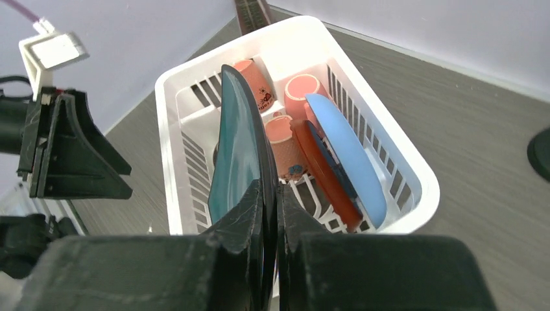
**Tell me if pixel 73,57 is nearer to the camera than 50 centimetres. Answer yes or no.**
Yes.

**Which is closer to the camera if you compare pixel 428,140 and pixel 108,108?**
Pixel 428,140.

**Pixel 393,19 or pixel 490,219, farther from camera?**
Pixel 393,19.

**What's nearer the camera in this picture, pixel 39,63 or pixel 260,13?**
Pixel 39,63.

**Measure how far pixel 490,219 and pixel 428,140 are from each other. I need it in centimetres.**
14.9 centimetres.

